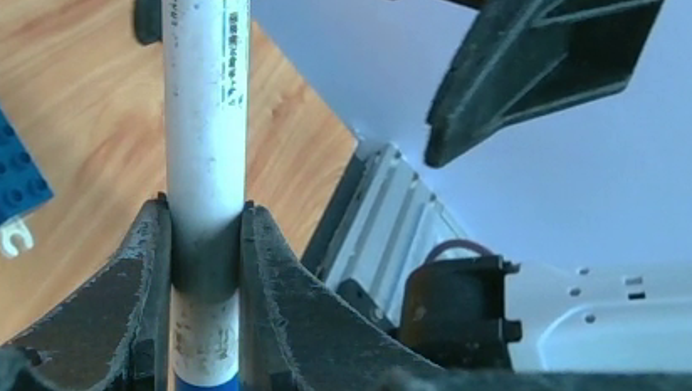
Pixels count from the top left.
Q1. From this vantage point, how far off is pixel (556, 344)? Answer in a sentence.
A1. It's 0.416 m away.

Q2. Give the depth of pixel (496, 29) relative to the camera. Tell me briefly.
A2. 0.149 m from the camera.

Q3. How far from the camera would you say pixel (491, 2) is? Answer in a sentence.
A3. It's 0.150 m away.

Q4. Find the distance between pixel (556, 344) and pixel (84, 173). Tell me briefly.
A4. approx 0.286 m

